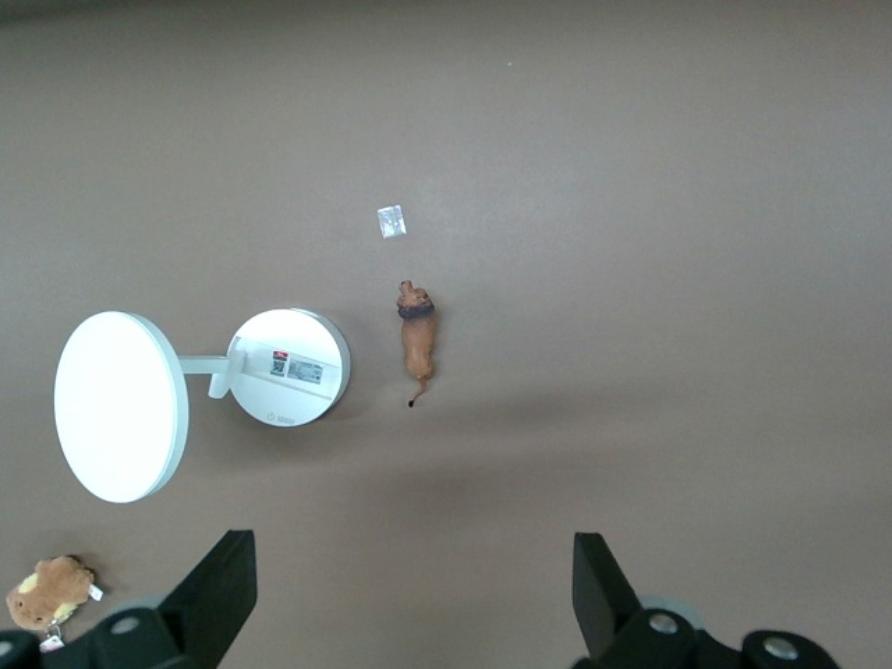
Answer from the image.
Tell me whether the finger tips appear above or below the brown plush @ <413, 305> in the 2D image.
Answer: Below
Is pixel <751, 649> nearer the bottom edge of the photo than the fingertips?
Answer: Yes
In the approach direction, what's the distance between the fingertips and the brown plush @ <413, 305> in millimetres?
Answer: 326 mm
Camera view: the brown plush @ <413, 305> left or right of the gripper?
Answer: Left
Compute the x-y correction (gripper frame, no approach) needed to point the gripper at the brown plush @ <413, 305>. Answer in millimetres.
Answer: Left by 23 mm, then up by 65 mm
